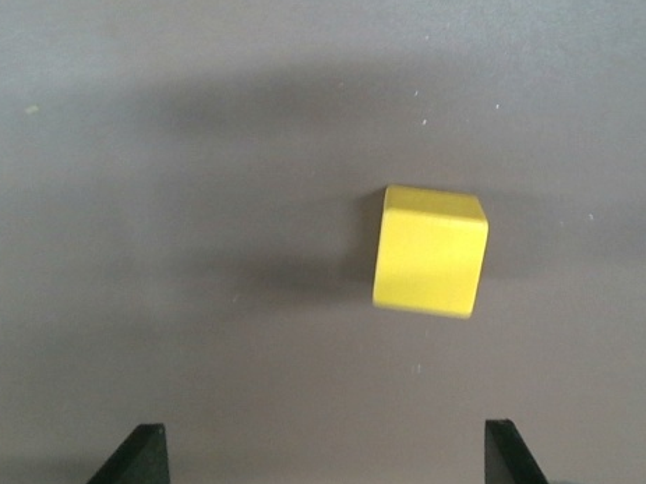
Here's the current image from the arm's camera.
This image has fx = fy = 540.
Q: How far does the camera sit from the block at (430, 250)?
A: 0.257 m
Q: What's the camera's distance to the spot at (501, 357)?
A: 0.325 m
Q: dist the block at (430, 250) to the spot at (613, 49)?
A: 0.139 m
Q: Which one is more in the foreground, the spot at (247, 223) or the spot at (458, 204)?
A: The spot at (458, 204)
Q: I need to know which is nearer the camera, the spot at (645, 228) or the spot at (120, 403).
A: The spot at (645, 228)
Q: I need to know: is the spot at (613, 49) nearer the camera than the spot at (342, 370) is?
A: Yes
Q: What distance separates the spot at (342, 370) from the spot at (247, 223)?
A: 0.111 m
